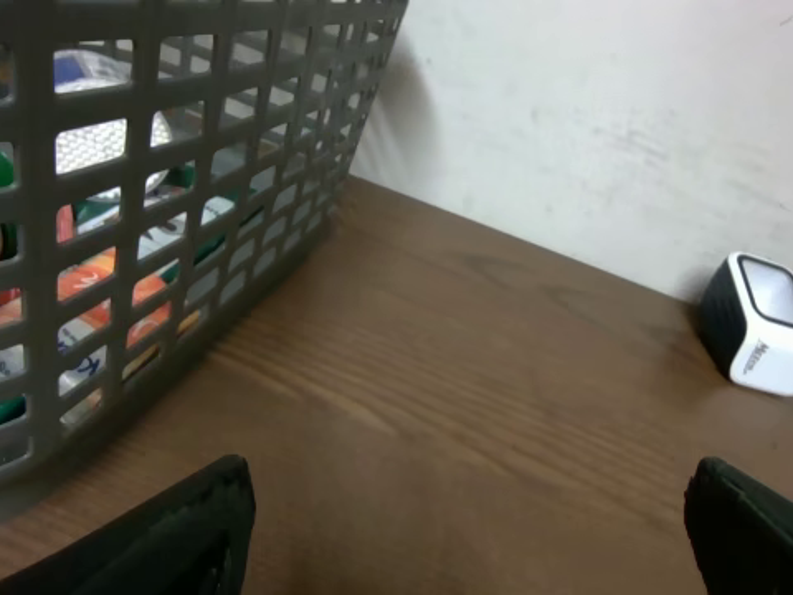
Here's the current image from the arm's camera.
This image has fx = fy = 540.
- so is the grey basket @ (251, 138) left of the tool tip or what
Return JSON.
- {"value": true}
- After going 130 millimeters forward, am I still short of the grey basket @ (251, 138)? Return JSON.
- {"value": true}
